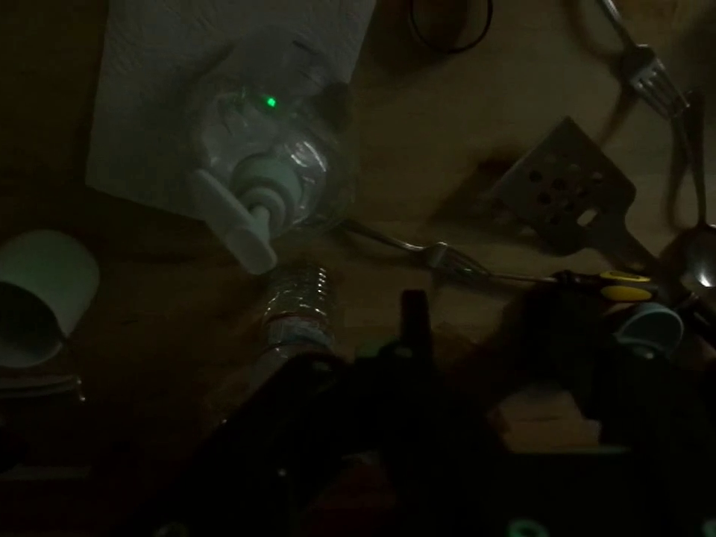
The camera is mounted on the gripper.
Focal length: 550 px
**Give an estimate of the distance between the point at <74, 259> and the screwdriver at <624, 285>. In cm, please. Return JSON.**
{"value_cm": 48.8}

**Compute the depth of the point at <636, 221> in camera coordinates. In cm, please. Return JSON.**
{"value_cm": 50.4}

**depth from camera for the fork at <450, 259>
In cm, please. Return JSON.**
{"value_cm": 51.2}

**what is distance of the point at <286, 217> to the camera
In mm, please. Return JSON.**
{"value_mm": 233}

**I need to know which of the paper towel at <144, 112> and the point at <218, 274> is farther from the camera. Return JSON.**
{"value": "point at <218, 274>"}

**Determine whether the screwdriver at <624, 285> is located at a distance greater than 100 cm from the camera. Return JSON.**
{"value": false}

